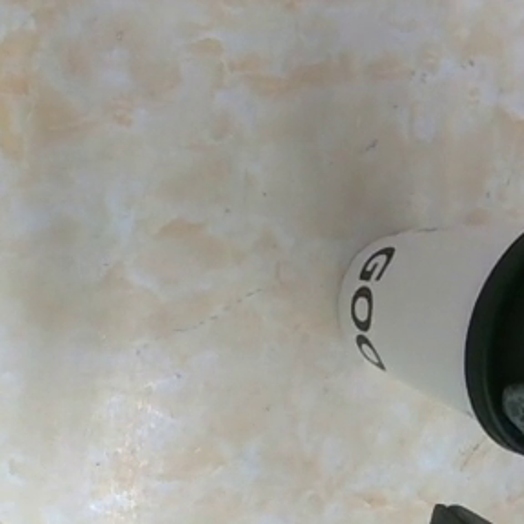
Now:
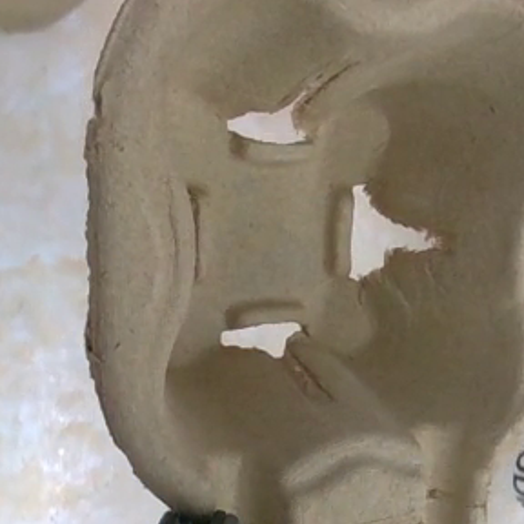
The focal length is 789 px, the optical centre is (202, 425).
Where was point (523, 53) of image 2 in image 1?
out of view
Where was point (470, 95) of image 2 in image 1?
out of view
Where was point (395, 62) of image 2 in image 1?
out of view
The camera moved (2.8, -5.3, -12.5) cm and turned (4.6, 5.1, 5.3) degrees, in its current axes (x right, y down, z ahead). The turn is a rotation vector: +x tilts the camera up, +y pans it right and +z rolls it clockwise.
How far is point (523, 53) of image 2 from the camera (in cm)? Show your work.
Match in image 1: out of view, so can't triangulate
Depth ≈ 14.0 cm
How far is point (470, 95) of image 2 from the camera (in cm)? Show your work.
Match in image 1: out of view, so can't triangulate
Depth ≈ 14.9 cm
